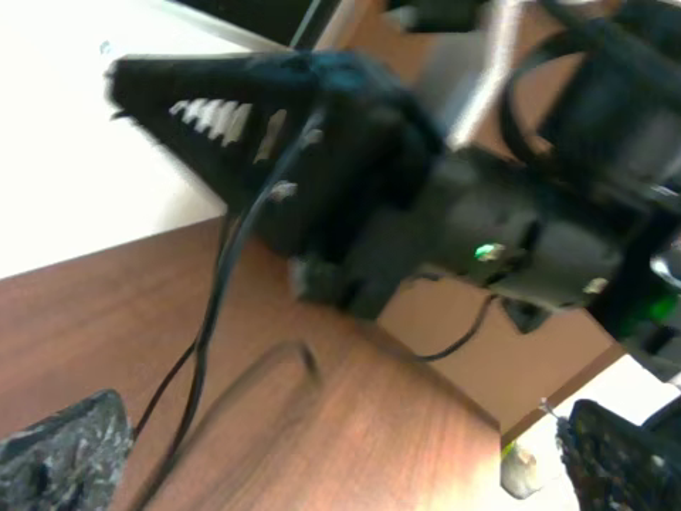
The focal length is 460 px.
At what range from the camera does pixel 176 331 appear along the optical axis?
707 mm

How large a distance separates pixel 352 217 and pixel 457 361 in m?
0.971

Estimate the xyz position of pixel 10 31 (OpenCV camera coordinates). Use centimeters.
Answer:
(-28.8, -19.5, 40.8)

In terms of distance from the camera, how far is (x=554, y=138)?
0.176 meters

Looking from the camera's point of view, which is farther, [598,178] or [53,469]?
[598,178]

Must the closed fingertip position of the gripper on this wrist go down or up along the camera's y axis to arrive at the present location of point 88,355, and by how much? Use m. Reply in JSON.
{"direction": "down", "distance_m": 0.093}

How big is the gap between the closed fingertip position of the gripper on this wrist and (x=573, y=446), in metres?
0.046

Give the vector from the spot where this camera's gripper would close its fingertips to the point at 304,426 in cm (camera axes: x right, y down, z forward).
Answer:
(-5.7, 22.5, 60.4)

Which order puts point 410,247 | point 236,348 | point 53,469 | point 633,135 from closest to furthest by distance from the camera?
point 53,469
point 410,247
point 633,135
point 236,348

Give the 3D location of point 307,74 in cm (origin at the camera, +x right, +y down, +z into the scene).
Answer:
(-1.0, -5.6, 14.2)

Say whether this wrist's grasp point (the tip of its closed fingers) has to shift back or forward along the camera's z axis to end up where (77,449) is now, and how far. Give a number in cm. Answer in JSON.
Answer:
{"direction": "back", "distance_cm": 1.7}

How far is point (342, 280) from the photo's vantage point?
0.147 metres

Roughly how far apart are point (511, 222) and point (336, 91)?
0.080 m

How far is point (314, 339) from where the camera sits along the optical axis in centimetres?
89.3

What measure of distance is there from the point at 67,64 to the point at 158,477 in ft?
1.476

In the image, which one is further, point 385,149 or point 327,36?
point 327,36

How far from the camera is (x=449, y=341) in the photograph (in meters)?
1.045

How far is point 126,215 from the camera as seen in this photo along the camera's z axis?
750 millimetres

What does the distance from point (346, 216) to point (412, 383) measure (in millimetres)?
874

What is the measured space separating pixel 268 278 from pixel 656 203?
2.759 feet

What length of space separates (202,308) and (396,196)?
27.45 inches

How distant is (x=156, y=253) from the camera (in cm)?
82.7

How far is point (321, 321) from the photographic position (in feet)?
3.153

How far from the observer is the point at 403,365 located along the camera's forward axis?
1007 millimetres

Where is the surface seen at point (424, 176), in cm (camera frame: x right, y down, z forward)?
(2.4, -2.2, 12.9)

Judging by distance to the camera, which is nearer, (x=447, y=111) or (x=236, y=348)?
(x=447, y=111)

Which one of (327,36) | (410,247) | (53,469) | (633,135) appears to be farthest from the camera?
(327,36)
